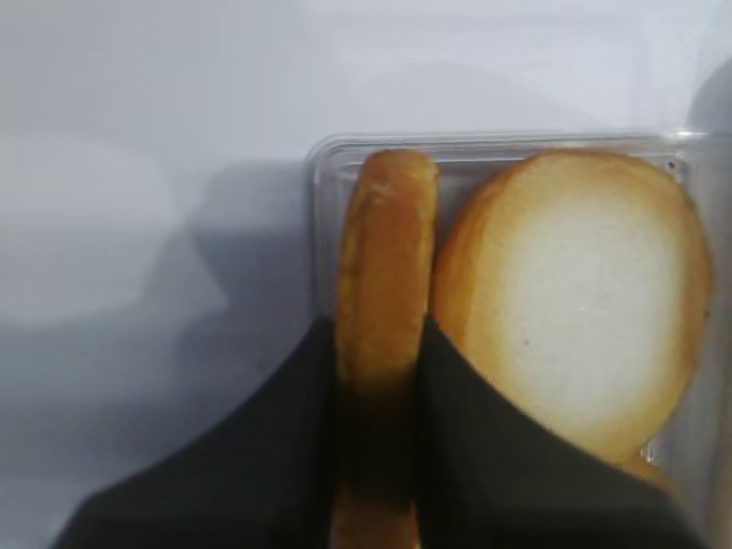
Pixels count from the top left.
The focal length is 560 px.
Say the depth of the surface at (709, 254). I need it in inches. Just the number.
6.8
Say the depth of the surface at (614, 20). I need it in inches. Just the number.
7.1
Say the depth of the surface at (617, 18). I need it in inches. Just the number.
7.1
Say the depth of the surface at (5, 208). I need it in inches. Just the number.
7.2
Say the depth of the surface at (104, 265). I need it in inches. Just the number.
7.4
